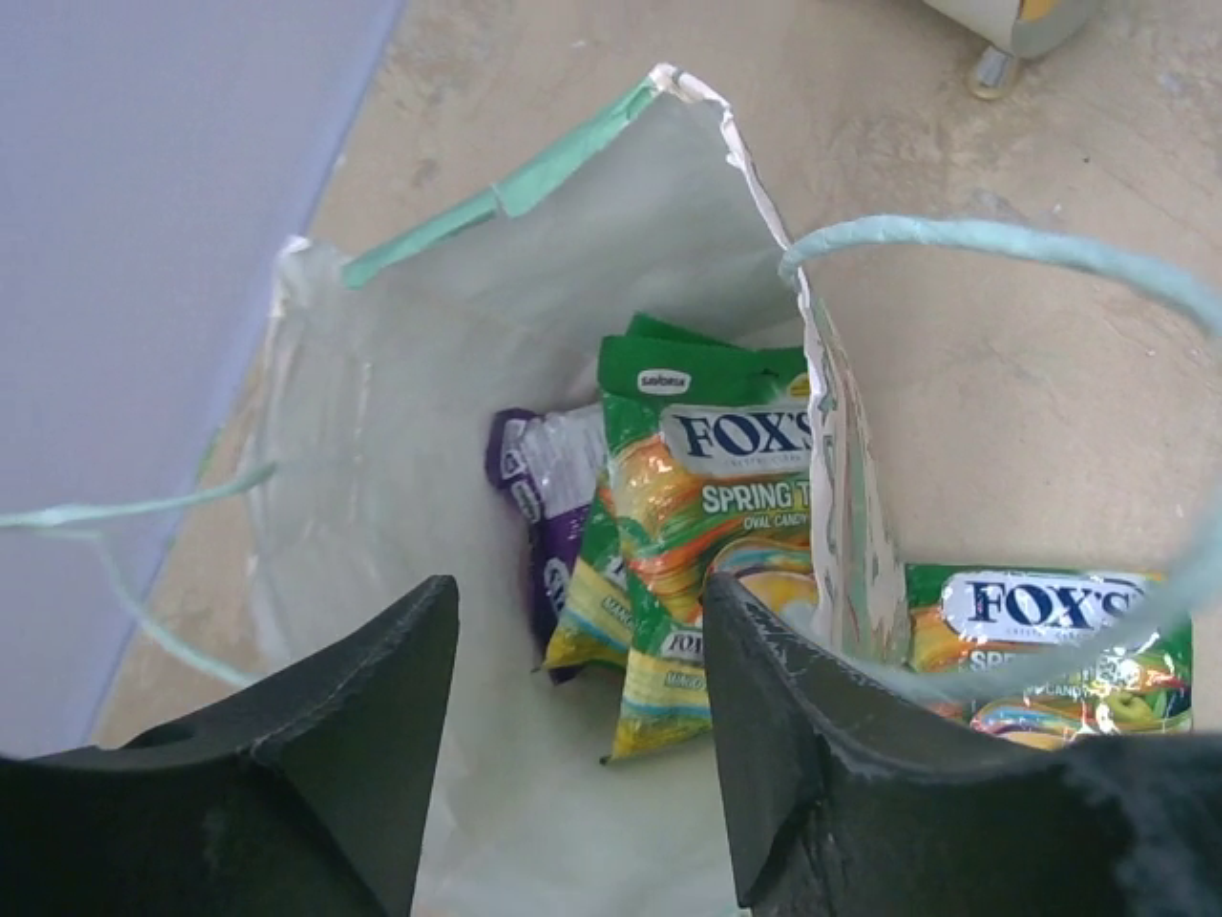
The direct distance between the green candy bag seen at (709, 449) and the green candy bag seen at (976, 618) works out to 0.18 meters.
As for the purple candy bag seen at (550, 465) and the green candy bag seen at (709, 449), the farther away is the purple candy bag.
